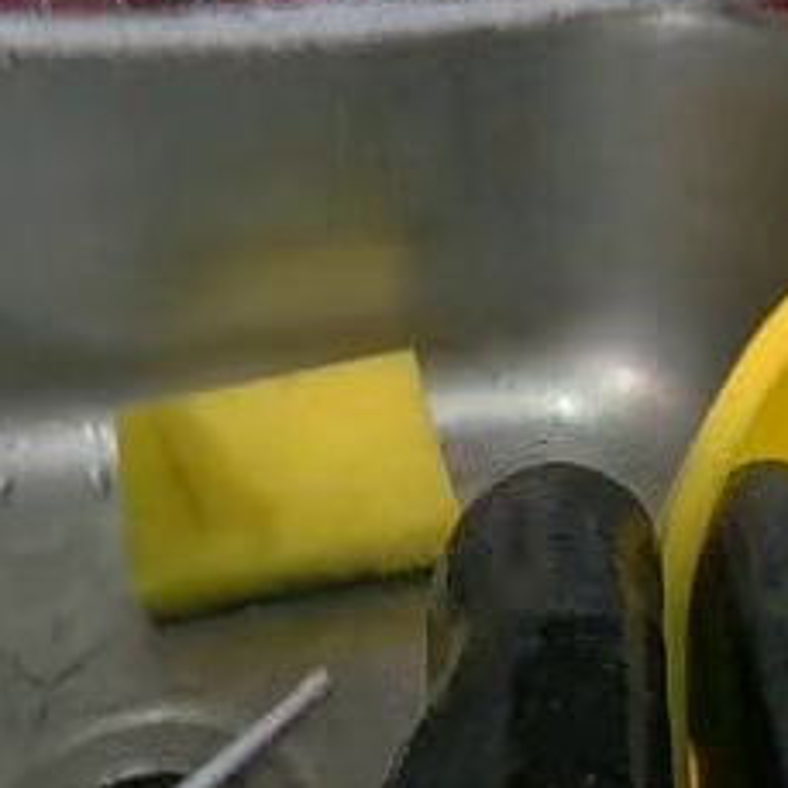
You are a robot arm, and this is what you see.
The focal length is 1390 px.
the yellow sponge @ (290, 480) major axis length (inches)	3.5
camera-to-yellow sponge @ (290, 480) distance (inches)	15.3
